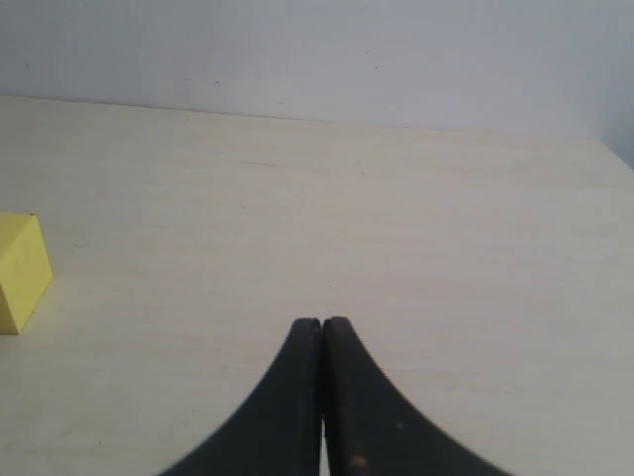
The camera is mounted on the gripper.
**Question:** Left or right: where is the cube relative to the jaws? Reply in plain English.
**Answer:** Left, as far as I can tell.

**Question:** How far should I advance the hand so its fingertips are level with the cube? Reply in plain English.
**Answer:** Still 18.0 cm.

